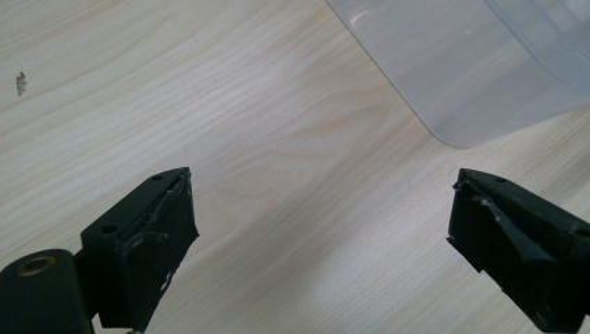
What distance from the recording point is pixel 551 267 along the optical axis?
0.062 meters

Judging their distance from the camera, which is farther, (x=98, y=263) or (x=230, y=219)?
(x=230, y=219)

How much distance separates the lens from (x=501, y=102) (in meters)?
0.212

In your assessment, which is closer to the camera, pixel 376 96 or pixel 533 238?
pixel 533 238

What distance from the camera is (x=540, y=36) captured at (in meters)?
0.227

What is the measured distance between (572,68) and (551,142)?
0.210 ft

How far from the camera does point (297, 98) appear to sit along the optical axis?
201 millimetres

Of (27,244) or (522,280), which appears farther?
(27,244)

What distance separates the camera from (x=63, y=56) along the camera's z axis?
19.5 centimetres

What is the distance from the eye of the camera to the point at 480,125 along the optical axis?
0.677 ft

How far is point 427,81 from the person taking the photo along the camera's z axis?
21.0 centimetres

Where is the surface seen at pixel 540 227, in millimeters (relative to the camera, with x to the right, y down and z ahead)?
(54, 13, 66)

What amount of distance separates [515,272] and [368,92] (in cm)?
15.5

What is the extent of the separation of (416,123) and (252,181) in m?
0.116

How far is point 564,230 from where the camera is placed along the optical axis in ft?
0.203

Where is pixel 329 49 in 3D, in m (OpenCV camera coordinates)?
(0.024, -0.082, 0.210)

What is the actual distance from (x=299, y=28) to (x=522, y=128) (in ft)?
0.560
